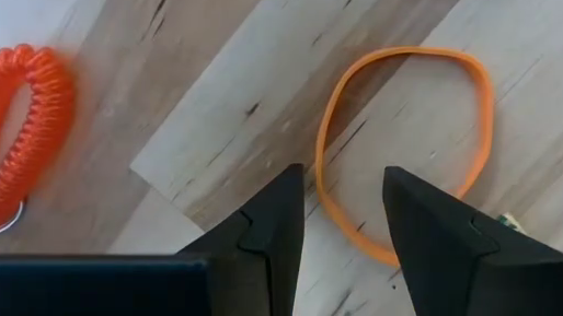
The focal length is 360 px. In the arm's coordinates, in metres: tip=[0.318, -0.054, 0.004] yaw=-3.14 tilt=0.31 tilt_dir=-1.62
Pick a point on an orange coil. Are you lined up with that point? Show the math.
Orange coil: pixel (7, 136)
Where the gripper would land: (342, 184)
Gap right in the picture ≈ -0.106 m
Gap up in the picture ≈ 0.015 m
Picture right, in the arm's axes = (cos(yaw), sin(yaw)) = (cos(-3.14), sin(-3.14)) = (-1.000, -0.002)
Picture up, in the arm's axes = (-sin(yaw), cos(yaw)) = (0.002, -1.000)
Move = gap right × picture right + gap up × picture up = -0.106 × (-1.000, -0.002) + 0.015 × (0.002, -1.000) = (0.106, -0.015) m
Goal = tip + move = (0.318, -0.054) + (0.106, -0.015) = (0.424, -0.069) m
Length of the move = √(0.106² + (-0.015)²) = 0.107 m
Lined up (within 0.02 m)? 0.107 ≥ 0.02, so no
